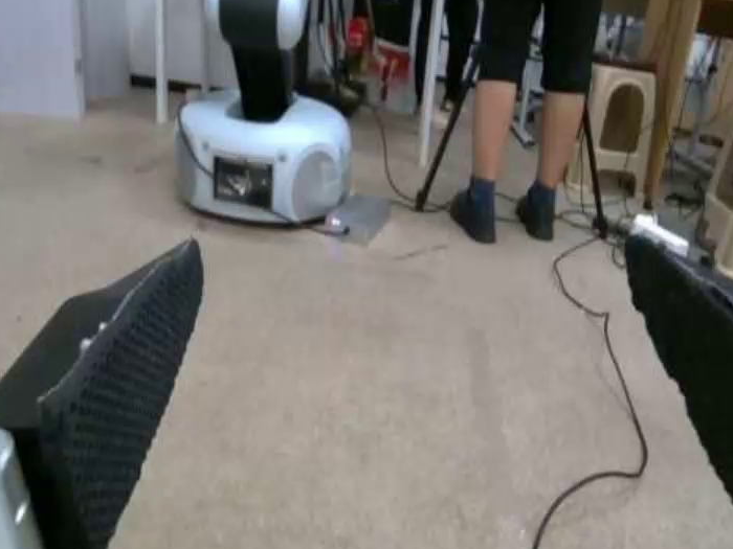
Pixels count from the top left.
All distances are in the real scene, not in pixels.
[request] Next, the distance between pixel (174, 167) and pixel (426, 547).
[reply] 150cm
[request] Which object, pixel (54, 212) or pixel (437, 351), has more distance to the camera?
[reply] pixel (54, 212)
[request] What is the distance between the camera and pixel (476, 224)?
[reply] 166cm
[request] what is distance of pixel (332, 517) to the camera
[reply] 72cm
[request] Give me the depth of pixel (174, 167).
[reply] 185cm
